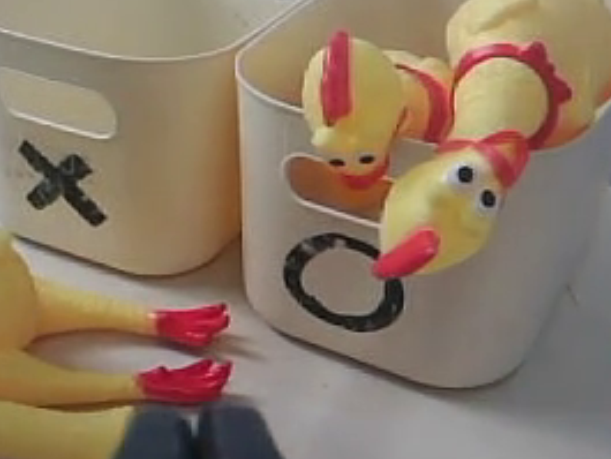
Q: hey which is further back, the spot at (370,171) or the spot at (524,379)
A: spot at (524,379)
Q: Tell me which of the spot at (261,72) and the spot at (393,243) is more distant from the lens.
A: spot at (261,72)
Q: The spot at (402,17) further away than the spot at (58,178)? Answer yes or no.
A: yes
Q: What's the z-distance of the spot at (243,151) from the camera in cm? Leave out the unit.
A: 57.6
